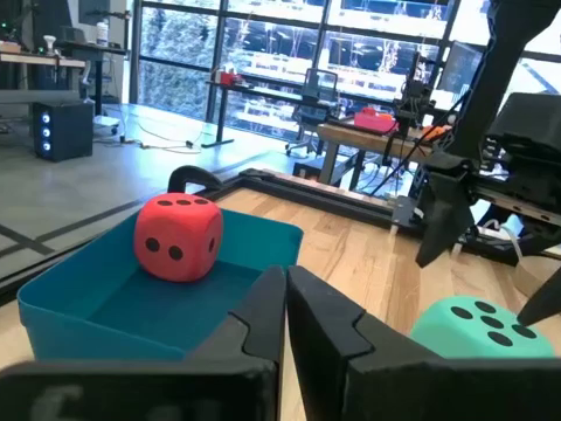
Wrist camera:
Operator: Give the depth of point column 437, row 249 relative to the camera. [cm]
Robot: It's 33.0 centimeters away.
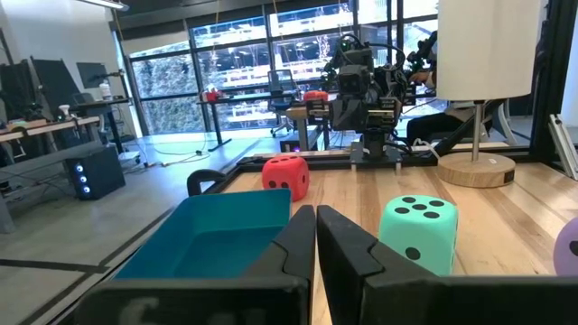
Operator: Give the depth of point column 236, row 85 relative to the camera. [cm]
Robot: It's 470.1 centimeters away.
